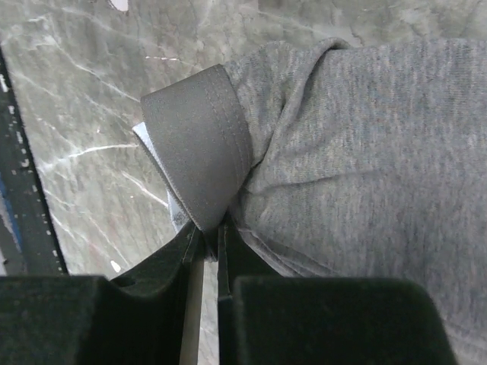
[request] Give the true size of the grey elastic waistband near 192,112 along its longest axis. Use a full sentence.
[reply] The length of the grey elastic waistband near 192,112 is about 4.8 cm.
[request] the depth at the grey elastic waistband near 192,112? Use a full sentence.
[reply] Measured from the camera, the grey elastic waistband near 192,112 is 11.2 cm away.
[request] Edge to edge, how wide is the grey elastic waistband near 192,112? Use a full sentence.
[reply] The breadth of the grey elastic waistband near 192,112 is about 3.3 cm.
